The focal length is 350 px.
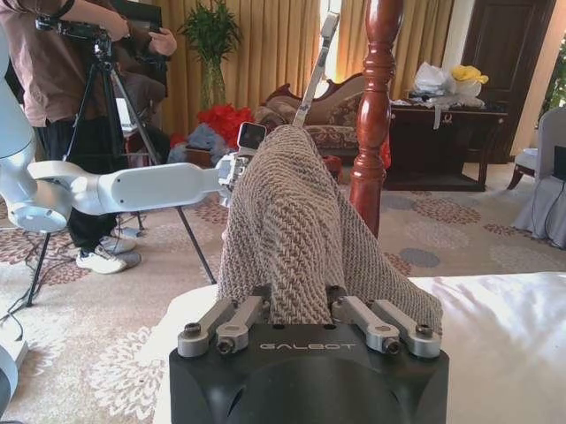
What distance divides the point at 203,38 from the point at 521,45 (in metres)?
3.891

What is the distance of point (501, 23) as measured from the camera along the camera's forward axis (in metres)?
4.141

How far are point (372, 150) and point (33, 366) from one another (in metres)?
1.439

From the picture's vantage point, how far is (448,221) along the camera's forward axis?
110.01 inches

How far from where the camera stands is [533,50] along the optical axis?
4.270 metres

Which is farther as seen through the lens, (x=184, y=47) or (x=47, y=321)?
(x=184, y=47)

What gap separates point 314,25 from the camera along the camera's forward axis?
183.11 inches

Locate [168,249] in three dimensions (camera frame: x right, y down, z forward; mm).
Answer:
(-689, 219, 2156)

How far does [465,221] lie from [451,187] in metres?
0.808

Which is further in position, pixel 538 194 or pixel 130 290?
pixel 538 194

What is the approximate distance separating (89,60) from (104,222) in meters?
0.823

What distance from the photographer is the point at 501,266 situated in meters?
2.161

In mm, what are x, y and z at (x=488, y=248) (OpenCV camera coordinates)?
(1448, 236, 2374)

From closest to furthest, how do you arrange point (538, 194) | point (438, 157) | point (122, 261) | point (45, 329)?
point (45, 329)
point (122, 261)
point (538, 194)
point (438, 157)

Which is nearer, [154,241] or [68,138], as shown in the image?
[68,138]

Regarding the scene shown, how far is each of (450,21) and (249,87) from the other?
2.786 m

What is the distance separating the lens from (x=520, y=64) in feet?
14.179

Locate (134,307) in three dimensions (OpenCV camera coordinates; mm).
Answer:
(-680, 442, 1626)

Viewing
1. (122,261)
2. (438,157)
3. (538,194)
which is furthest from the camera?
(438,157)

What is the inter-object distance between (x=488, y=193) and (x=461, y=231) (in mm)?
1196

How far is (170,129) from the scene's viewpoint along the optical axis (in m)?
4.810

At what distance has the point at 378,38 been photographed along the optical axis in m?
0.769

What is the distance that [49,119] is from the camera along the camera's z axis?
5.012 feet
